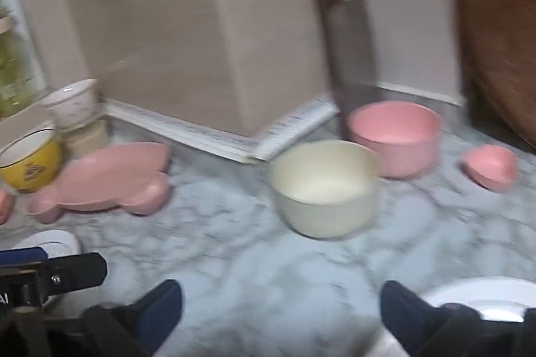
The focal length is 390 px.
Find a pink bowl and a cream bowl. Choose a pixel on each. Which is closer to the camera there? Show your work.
Pink bowl: pixel (403, 132), depth ≈ 50.5 cm
Cream bowl: pixel (324, 184), depth ≈ 45.0 cm
Compare the depths: 45.0 < 50.5
Answer: cream bowl
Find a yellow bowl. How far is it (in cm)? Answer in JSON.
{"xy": [27, 165], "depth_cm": 54.7}
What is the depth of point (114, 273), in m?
0.40
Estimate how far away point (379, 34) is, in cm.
51.4
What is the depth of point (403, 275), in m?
0.34
